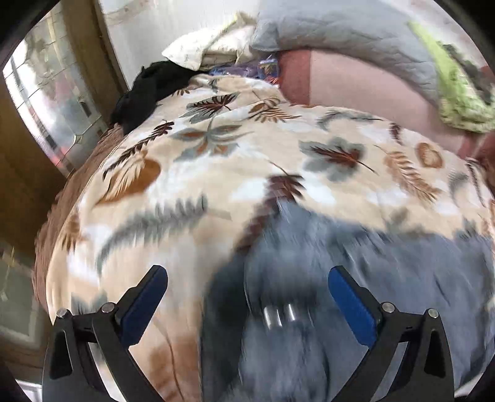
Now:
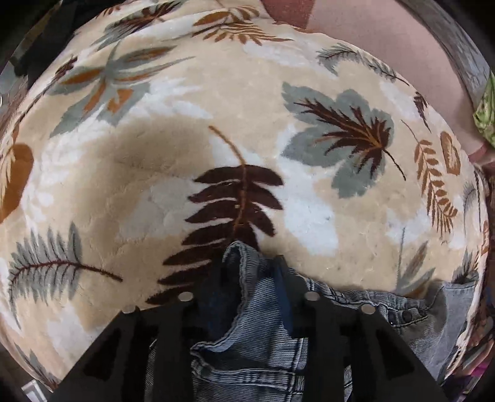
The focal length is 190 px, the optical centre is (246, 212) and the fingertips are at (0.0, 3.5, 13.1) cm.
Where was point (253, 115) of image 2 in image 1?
[286, 156]
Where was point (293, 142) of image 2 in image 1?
[306, 164]
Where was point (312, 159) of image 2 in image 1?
[317, 169]
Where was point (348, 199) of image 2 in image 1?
[339, 185]
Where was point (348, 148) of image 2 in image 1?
[335, 163]
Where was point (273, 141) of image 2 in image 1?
[297, 165]
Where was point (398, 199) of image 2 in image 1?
[372, 184]
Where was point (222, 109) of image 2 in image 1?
[272, 154]
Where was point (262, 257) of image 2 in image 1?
[300, 207]
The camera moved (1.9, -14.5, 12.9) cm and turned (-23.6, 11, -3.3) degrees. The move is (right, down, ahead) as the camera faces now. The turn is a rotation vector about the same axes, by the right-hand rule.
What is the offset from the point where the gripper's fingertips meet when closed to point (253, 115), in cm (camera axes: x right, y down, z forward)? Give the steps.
Same point in image 1: (286, 156)
Lens distortion: small
Corrected for the turn = (286, 156) rotated by (23.6, -11, 3.3) degrees = (260, 58)
Parallax in y = 58 - 115 = -57 px
Pixels from centre = 58 - 212 = -154 px
Depth = (focal length · move down - pixels from centre · move ahead) / parallax = (190 · (-14.5) - (-154) · 12.9) / (-57) = (-2755 - (-1986.6)) / (-57) = -768.4 / (-57) = 13.5 cm
Right of the camera ≈ 0.5 cm
Down from the camera ≈ -7.6 cm
Offset = (right, down, depth) - fingertips = (0.5, -7.6, 13.5) - (0.0, 3.5, 13.1) = (0.5, -11.1, 0.4) cm
Would closing now pinch that exact spot? no
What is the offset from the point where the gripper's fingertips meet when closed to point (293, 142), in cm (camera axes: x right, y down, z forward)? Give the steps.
Same point in image 1: (306, 164)
Lens distortion: small
Corrected for the turn = (306, 164) rotated by (23.6, -11, 3.3) degrees = (281, 73)
Parallax in y = 73 - 142 = -69 px
Pixels from centre = 73 - 212 = -139 px
Depth = (focal length · move down - pixels from centre · move ahead) / parallax = (190 · (-14.5) - (-139) · 12.9) / (-69) = (-2755 - (-1793.1)) / (-69) = -961.9 / (-69) = 13.9 cm
Right of the camera ≈ 3.6 cm
Down from the camera ≈ -5.6 cm
Offset = (right, down, depth) - fingertips = (3.6, -5.6, 13.9) - (0.0, 3.5, 13.1) = (3.6, -9.1, 0.8) cm
Would closing now pinch that exact spot? no
